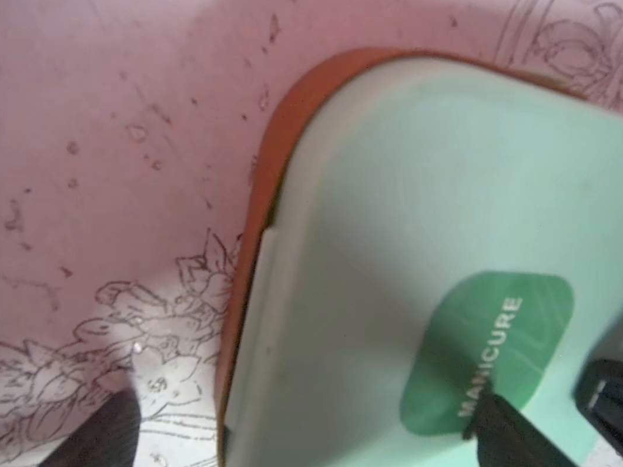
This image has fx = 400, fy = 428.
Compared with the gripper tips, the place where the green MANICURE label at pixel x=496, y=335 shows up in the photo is higher.
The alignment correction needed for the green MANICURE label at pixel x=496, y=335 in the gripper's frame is 1.6 inches to the right and 0.9 inches up.
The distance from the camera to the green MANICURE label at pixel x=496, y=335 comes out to 3.4 inches.
